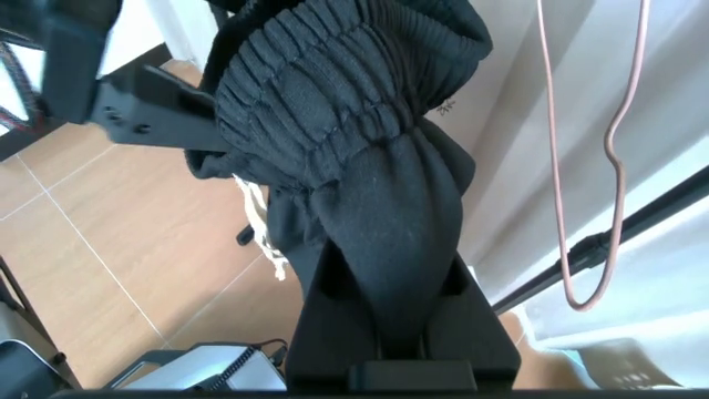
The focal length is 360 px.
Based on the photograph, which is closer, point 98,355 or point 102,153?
point 98,355

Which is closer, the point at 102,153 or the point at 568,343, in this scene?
the point at 568,343

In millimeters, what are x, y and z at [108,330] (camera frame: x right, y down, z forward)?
(-763, 405, 1100)

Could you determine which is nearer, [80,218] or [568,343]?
[568,343]

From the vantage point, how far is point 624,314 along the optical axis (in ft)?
2.47

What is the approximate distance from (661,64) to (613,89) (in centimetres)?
6.1

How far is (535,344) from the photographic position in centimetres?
111.1

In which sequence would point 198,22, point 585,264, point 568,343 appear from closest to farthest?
point 585,264, point 568,343, point 198,22

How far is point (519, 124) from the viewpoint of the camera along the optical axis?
640mm

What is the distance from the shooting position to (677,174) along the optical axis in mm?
487

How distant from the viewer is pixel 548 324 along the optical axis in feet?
3.32

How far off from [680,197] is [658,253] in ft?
1.38

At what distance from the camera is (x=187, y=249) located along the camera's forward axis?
123.4 centimetres

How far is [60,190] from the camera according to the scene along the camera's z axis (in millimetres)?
1325

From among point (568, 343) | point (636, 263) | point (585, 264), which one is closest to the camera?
point (585, 264)

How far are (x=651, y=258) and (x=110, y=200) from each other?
1.60m

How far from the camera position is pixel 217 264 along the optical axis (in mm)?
1215

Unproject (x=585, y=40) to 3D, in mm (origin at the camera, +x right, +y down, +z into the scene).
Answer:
(306, -211, 464)

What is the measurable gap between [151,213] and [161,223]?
61 mm

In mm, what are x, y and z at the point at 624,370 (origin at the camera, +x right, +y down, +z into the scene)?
(697, 436, 906)

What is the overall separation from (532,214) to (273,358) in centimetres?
70.9

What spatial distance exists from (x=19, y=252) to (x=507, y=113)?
1.57m

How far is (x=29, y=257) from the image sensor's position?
120.3 cm
